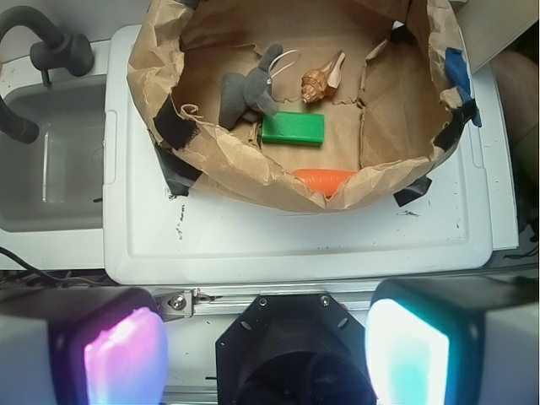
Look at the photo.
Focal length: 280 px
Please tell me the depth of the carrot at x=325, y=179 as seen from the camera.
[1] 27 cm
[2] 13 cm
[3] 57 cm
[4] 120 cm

1

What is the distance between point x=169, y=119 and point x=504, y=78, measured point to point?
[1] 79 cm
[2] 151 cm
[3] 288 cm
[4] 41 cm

4

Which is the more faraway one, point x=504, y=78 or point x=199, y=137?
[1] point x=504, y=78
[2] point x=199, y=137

1

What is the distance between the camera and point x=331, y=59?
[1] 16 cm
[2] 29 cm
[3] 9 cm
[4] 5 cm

2

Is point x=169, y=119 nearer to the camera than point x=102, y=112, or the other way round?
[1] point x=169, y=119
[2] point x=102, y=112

1

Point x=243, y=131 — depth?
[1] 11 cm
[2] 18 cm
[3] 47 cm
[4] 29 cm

4

